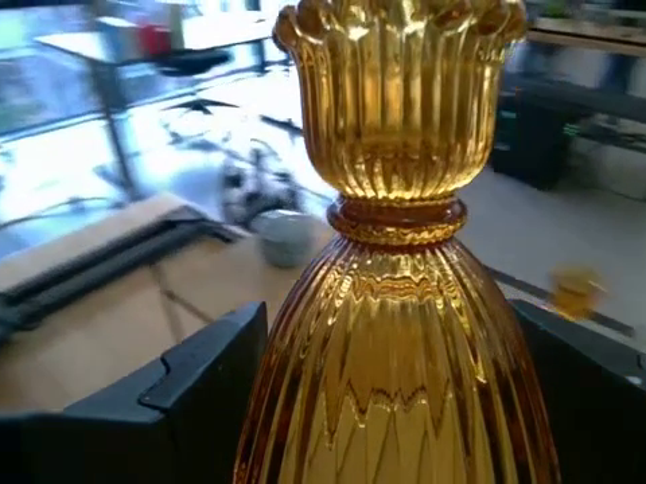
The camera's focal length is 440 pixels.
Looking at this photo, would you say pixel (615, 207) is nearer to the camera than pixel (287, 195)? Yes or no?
No
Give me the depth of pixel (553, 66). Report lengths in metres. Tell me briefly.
Roughly 2.90m from the viewpoint.
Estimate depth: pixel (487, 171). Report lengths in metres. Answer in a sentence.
That's 2.84m.
